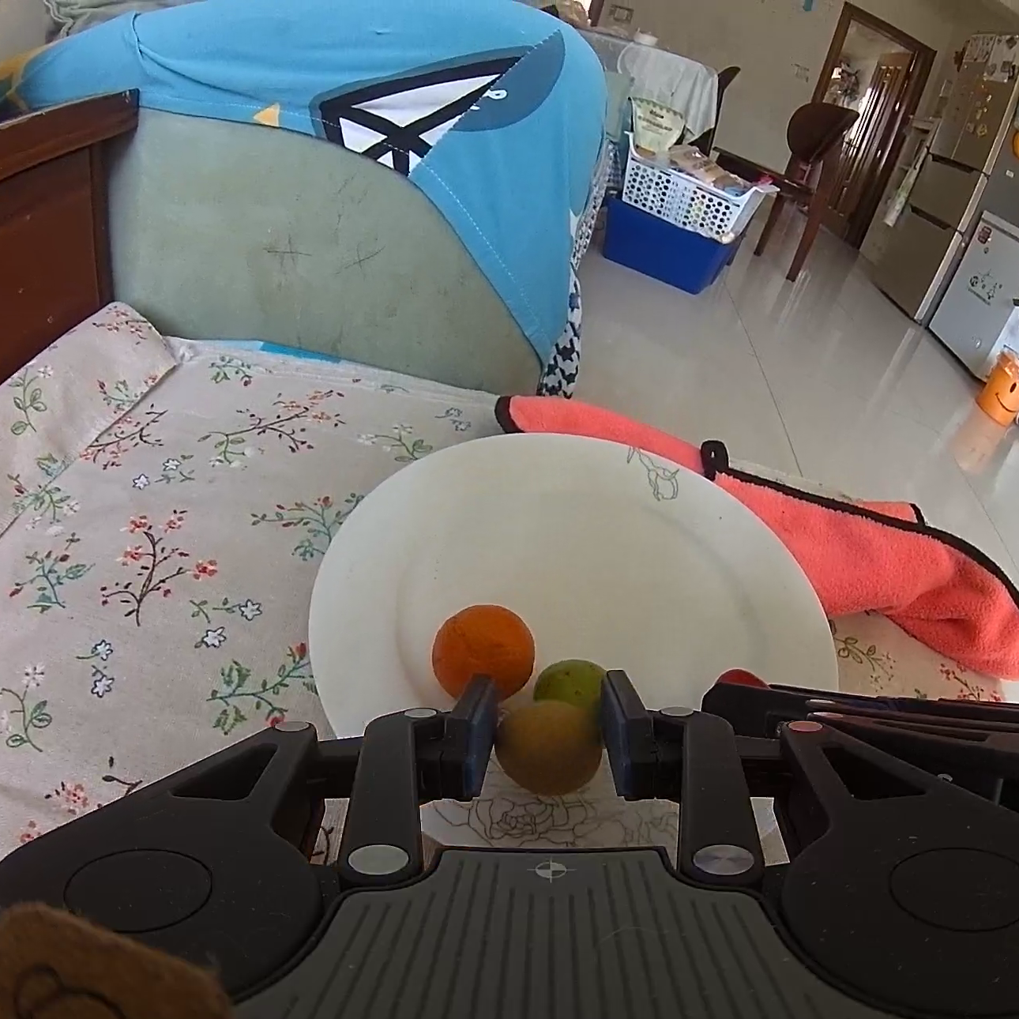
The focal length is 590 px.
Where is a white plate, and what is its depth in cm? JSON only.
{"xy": [632, 538], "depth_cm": 26.9}
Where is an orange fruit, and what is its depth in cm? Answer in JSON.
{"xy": [483, 650], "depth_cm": 17.8}
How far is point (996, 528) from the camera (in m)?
1.18
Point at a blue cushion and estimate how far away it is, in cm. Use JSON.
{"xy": [363, 119], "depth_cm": 24.8}
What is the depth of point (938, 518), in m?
1.11
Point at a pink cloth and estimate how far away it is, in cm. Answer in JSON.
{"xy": [853, 546], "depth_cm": 26.7}
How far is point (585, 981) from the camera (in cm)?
4.3
